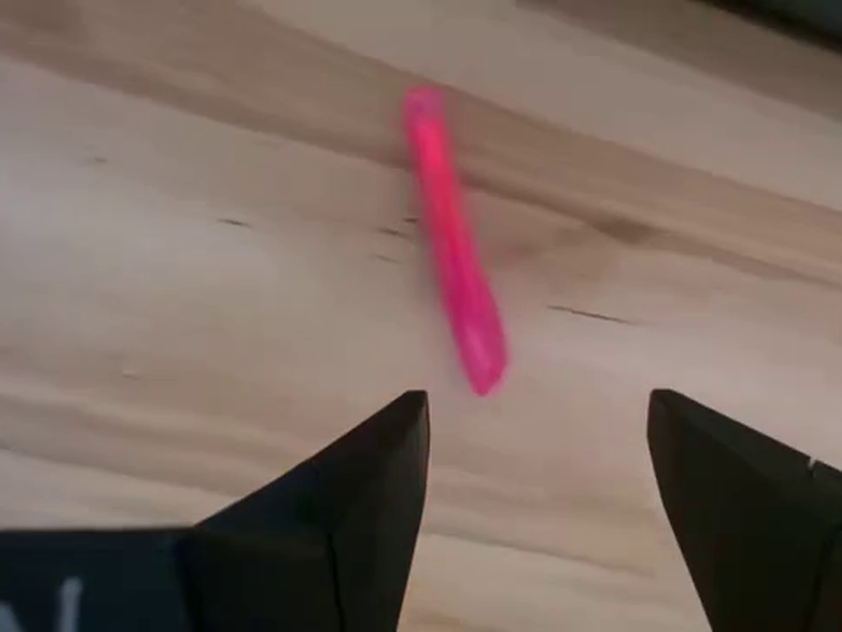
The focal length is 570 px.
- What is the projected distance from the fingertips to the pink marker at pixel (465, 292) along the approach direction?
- About 6.2 centimetres, forward only.
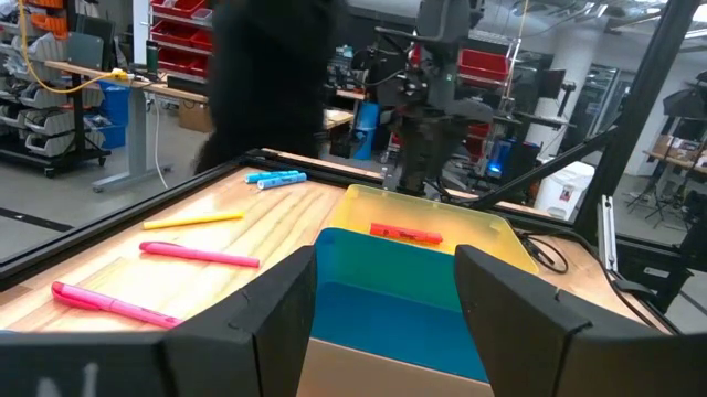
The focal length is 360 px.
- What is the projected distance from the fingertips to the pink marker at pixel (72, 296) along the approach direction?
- About 17.3 centimetres, forward only.
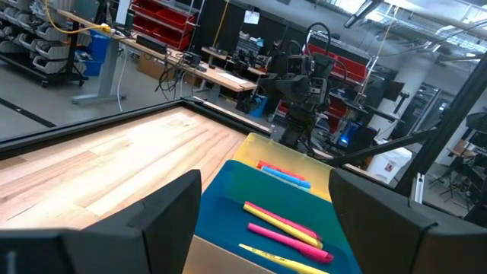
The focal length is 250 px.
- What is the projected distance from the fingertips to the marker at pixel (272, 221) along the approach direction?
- About 23.9 centimetres, forward only.
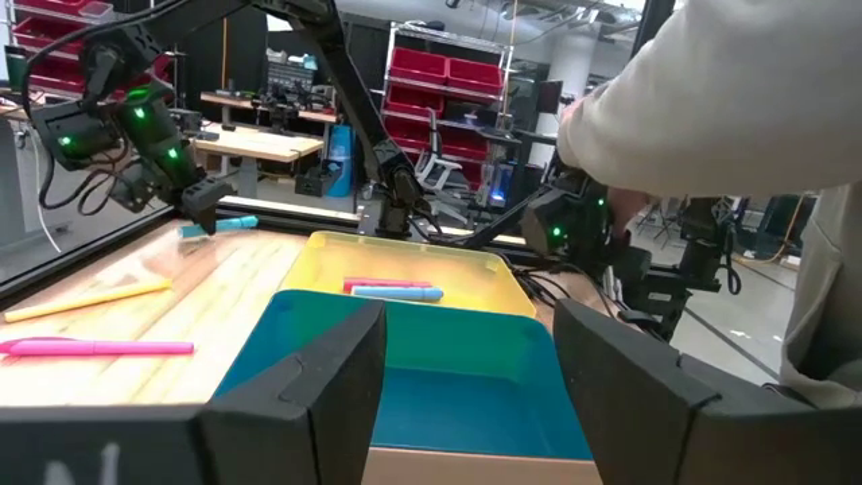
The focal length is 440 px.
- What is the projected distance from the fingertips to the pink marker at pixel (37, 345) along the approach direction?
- About 21.0 centimetres, forward only.
